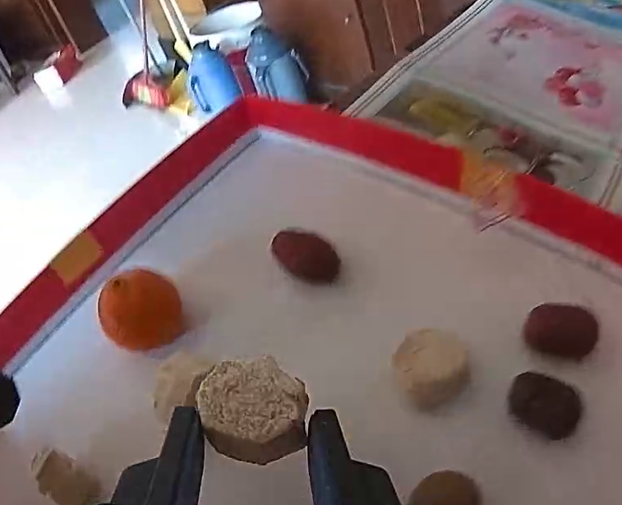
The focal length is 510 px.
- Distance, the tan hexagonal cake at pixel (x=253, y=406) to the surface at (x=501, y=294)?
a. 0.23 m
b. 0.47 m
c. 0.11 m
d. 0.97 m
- c
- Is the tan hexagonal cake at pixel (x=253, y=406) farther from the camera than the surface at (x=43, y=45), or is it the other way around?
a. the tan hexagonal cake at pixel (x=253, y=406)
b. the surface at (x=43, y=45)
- b
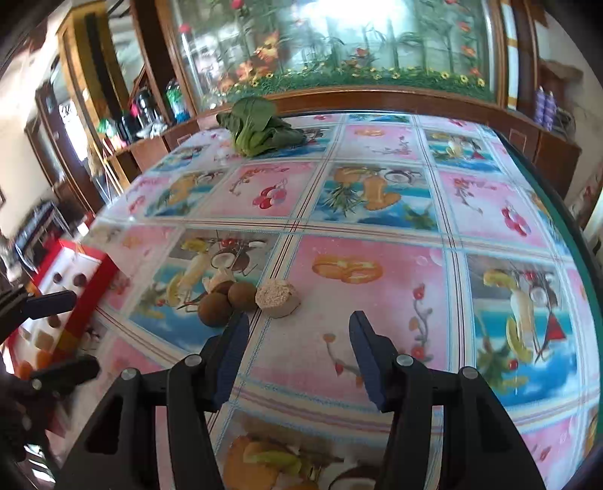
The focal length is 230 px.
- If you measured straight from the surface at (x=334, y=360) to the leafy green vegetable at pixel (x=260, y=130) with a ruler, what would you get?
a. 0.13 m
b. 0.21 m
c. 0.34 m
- c
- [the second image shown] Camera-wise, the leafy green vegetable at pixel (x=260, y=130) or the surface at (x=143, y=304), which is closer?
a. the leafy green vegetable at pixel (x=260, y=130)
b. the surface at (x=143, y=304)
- b
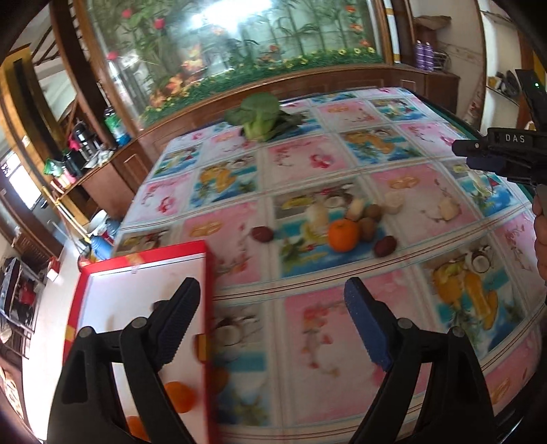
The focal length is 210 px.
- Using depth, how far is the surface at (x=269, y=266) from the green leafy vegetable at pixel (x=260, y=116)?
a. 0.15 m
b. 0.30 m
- b
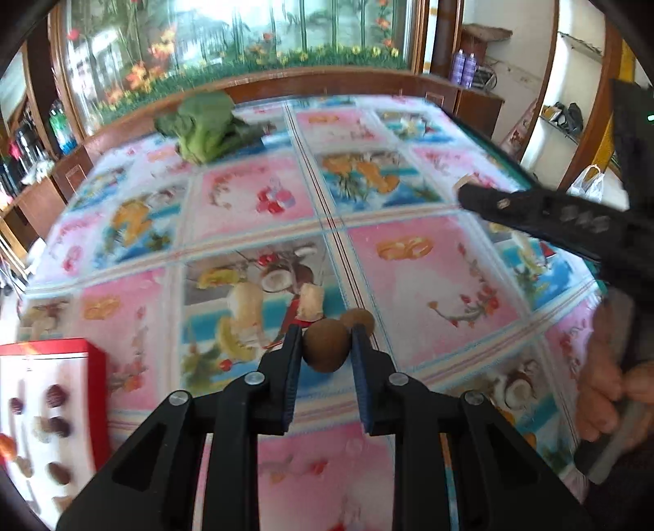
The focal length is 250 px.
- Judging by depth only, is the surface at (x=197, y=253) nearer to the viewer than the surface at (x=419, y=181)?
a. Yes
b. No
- a
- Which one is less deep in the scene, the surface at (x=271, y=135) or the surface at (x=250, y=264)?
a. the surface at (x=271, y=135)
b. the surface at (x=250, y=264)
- b
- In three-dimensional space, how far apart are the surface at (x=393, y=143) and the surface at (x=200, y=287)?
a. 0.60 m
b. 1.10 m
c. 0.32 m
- c
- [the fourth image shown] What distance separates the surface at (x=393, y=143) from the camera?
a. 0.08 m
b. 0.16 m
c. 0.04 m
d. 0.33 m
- d
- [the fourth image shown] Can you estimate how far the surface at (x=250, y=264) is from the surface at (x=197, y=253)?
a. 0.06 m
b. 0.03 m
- a
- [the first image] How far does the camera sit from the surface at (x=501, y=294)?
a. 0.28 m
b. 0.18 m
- b
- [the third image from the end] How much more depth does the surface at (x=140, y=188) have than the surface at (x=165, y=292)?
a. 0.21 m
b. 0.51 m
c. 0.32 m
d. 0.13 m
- a
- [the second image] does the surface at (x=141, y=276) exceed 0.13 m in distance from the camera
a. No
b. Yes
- b
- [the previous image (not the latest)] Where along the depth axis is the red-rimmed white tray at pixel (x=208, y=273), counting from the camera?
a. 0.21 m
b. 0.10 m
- a
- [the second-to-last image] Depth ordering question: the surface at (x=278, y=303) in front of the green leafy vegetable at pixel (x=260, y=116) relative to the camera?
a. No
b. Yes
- b
